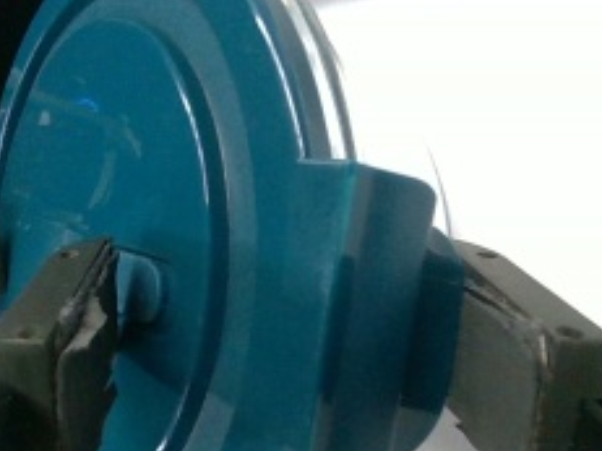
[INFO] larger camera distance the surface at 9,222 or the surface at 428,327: the surface at 9,222
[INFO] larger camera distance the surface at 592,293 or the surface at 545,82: the surface at 545,82
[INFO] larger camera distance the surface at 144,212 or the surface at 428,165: the surface at 428,165
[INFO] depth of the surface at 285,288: 0.07 metres
